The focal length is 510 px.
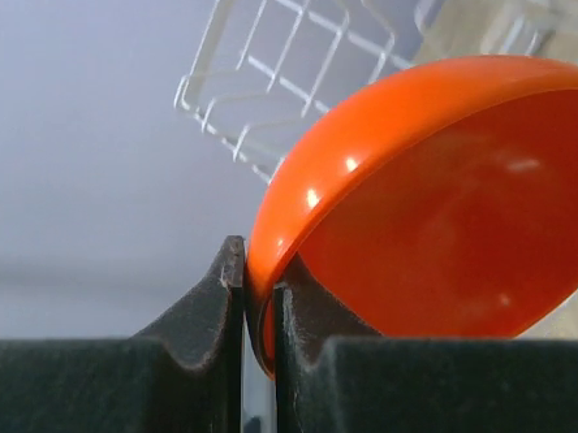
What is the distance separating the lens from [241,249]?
0.420 ft

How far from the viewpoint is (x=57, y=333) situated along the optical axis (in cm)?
77.1

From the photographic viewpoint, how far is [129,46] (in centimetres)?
56.5

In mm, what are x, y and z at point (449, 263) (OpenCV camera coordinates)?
(55, 16, 178)

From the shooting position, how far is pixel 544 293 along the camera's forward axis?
0.17 m

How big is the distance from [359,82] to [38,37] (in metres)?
0.37

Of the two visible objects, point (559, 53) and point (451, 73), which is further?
point (559, 53)

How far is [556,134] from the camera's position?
14.5cm

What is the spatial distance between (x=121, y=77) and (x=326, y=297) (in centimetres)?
55.6

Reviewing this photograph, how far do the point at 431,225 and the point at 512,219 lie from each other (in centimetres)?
2.5

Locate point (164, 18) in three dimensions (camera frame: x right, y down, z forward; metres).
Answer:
(-0.139, -0.221, 0.553)

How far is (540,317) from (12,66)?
608 mm

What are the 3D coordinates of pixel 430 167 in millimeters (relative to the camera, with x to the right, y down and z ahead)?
(45, -16, 165)

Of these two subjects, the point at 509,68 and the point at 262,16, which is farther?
the point at 262,16

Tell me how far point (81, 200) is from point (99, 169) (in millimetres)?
54

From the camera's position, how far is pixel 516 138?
153mm

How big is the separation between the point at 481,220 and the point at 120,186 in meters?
0.56

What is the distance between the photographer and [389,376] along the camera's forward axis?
34mm

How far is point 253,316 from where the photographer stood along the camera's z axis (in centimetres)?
11.1

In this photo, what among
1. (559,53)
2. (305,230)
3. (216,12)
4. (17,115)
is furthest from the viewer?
(17,115)

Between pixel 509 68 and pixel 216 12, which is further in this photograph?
pixel 216 12

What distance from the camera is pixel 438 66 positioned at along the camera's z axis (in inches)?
4.48

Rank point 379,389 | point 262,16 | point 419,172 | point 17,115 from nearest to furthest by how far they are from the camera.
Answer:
point 379,389, point 419,172, point 262,16, point 17,115
